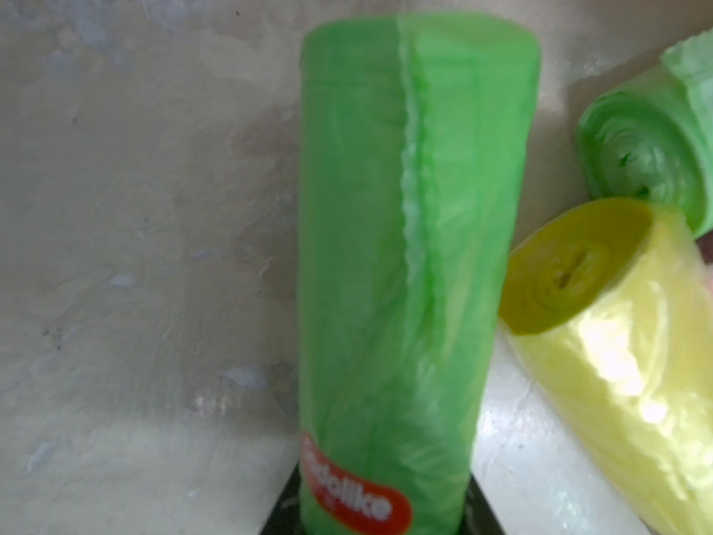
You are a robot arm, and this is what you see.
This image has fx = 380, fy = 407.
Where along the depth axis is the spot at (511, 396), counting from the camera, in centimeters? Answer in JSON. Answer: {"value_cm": 12.1}
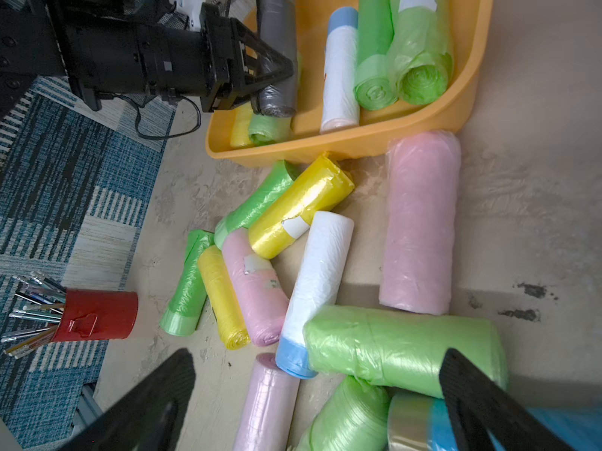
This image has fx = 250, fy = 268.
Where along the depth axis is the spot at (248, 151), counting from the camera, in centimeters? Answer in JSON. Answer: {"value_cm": 30.7}
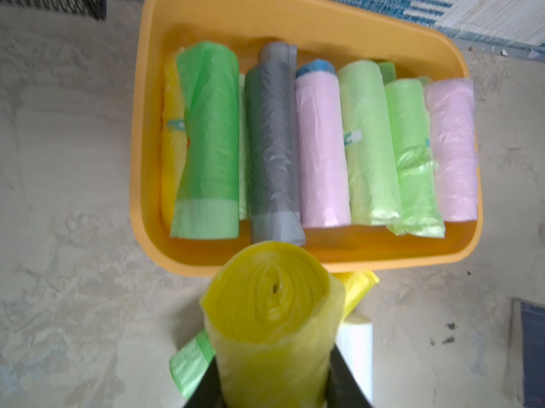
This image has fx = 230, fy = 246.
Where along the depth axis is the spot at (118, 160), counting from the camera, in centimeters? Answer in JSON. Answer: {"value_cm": 23.6}
